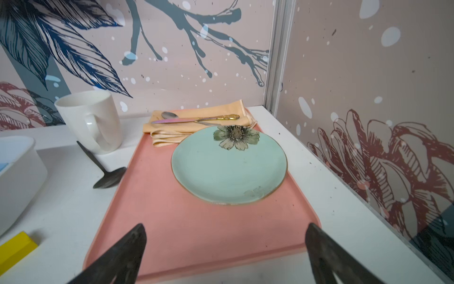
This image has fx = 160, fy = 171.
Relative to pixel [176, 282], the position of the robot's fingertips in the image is higher.
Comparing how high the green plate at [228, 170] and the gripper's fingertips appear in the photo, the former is higher.
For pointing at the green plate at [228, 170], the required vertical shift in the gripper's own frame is down.
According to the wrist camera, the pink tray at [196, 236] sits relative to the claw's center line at 10 cm down.
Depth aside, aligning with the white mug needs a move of 22 cm left and 0 cm up.
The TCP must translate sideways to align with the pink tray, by 4 cm left.
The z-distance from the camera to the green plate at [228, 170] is 28 cm.
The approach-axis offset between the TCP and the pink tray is 6 cm.
